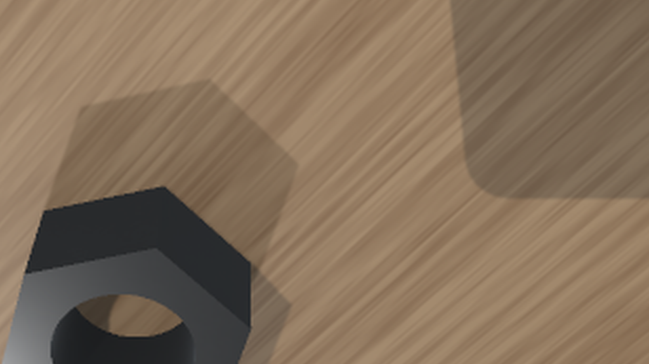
3D distance between the surface at 416,110 and the surface at 226,348: 3.4cm
sensor-to-surface at 416,110 distance: 12.5cm
lens-to-surface at 647,120 distance: 12.7cm
sensor-to-surface at 359,329 distance: 13.9cm
Distance (the surface at 399,47, the surface at 443,301): 3.5cm
